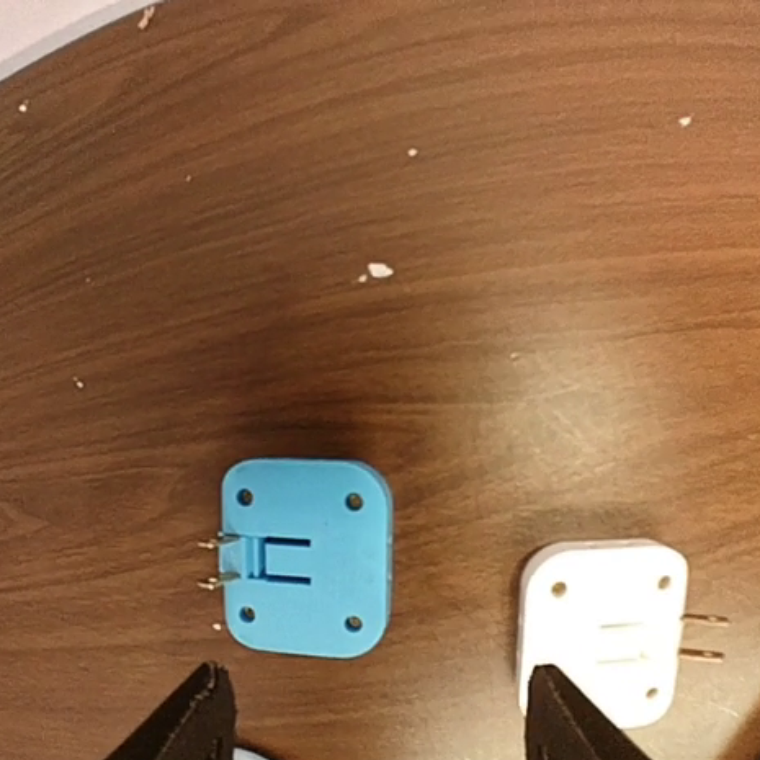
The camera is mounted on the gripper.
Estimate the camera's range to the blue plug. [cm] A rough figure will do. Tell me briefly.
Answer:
Approximately 17 cm.
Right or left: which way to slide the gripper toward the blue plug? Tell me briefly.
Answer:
Confirmed: left.
